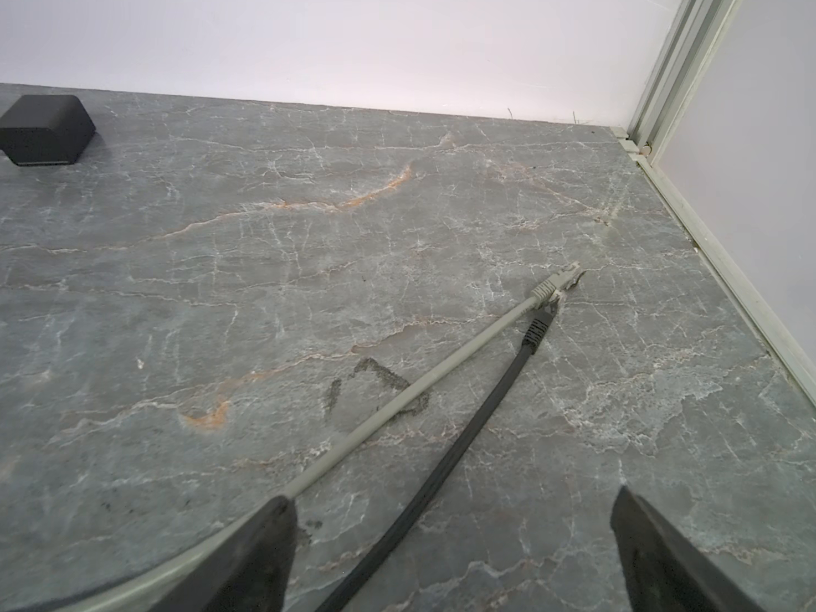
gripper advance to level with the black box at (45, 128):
21.3 centimeters
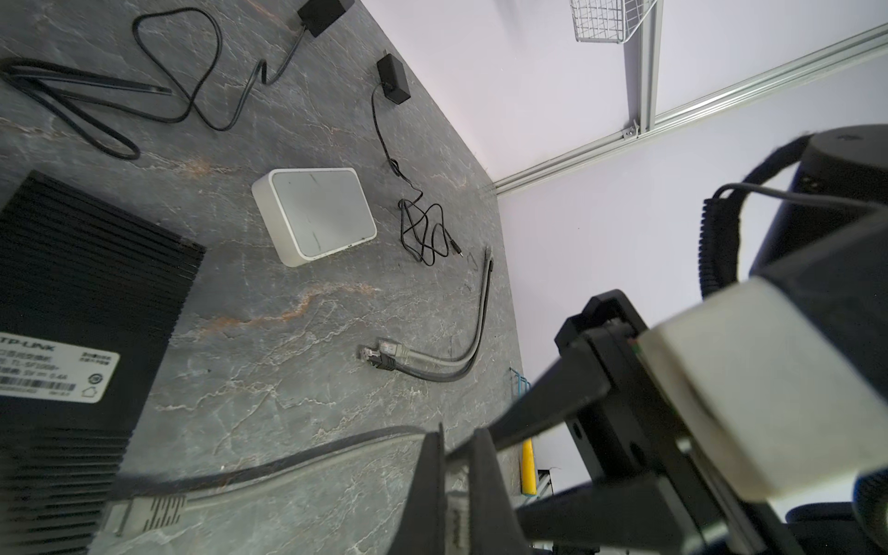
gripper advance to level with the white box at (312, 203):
19.9 centimeters
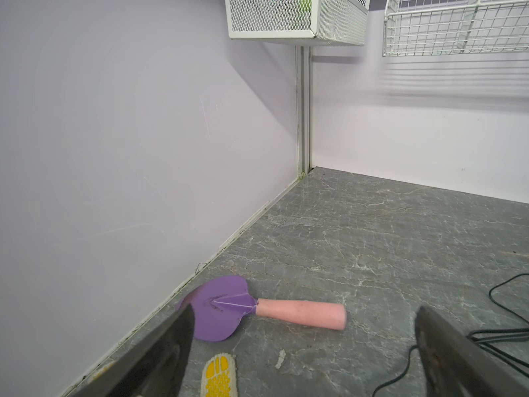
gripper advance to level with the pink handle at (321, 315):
10.5 centimeters
